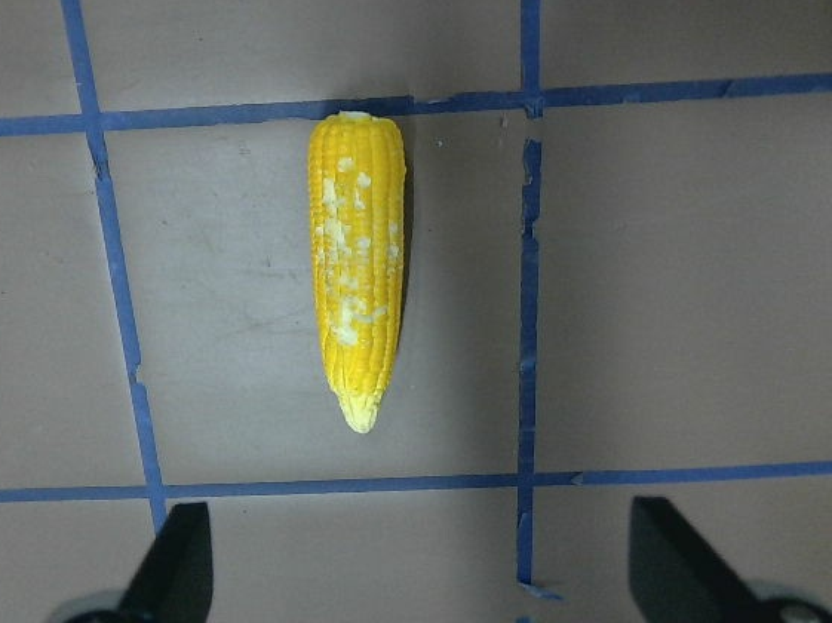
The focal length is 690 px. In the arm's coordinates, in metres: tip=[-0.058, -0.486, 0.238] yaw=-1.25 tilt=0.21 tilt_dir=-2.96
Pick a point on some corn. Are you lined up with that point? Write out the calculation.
Corn: pixel (358, 284)
Where the gripper would land: (396, 257)
Error right in the image ≈ -0.020 m
Error up in the image ≈ -0.011 m
Image right, in the arm's axes = (cos(yaw), sin(yaw)) = (cos(-1.25), sin(-1.25)) = (0.315, -0.949)
Image up, in the arm's axes = (-sin(yaw), cos(yaw)) = (0.949, 0.315)
Move = error right × image right + error up × image up = -0.020 × (0.315, -0.949) + (-0.011) × (0.949, 0.315) = (-0.017, 0.016) m
Target = tip + move = (-0.058, -0.486) + (-0.017, 0.016) = (-0.075, -0.470) m
Length of the move = √((-0.017)² + 0.016²) = 0.023 m
Lined up (within 0.02 m)? 0.023 ≥ 0.02, so no
